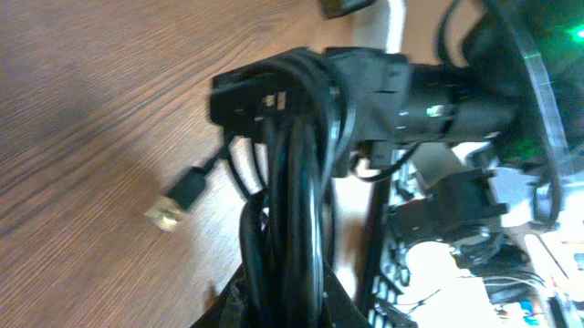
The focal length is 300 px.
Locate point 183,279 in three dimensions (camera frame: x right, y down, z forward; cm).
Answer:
(-9.0, 9.5, 24.4)

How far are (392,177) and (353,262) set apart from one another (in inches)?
7.10

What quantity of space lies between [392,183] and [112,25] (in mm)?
446

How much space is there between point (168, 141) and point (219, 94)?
0.154 meters

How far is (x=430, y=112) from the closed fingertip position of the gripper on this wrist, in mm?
140

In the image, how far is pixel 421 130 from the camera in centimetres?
18.9

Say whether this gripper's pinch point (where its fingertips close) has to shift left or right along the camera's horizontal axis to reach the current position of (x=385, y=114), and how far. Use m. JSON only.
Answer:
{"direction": "right", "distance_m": 0.052}

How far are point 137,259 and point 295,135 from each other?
0.207m

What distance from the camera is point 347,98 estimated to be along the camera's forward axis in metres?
0.135

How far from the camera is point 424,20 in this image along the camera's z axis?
77.1 centimetres

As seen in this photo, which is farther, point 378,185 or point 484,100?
point 378,185

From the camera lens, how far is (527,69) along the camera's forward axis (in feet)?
0.526

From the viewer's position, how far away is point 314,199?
0.072 meters

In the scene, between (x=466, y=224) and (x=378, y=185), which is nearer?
(x=466, y=224)

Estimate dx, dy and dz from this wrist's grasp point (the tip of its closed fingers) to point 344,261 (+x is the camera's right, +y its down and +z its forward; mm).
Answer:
(70, 95, 300)

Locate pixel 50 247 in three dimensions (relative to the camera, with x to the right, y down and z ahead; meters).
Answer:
(-0.160, 0.055, 0.193)

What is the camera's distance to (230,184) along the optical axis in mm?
311

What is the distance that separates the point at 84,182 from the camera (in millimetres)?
220

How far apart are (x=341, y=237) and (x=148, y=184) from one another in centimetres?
26.1

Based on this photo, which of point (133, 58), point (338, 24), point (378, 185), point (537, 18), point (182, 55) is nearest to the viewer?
point (537, 18)

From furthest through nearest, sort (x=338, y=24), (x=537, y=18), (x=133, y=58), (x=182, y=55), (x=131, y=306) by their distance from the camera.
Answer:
1. (x=338, y=24)
2. (x=182, y=55)
3. (x=133, y=58)
4. (x=131, y=306)
5. (x=537, y=18)

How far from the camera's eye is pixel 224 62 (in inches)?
14.62

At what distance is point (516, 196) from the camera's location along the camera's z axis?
0.335 metres

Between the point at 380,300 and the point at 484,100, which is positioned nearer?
the point at 484,100

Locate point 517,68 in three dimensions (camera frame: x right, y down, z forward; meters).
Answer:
(0.126, -0.054, 0.164)

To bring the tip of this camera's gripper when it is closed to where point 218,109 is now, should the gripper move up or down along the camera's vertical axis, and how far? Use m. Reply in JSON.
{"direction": "up", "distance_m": 0.062}

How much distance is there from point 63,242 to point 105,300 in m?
0.049
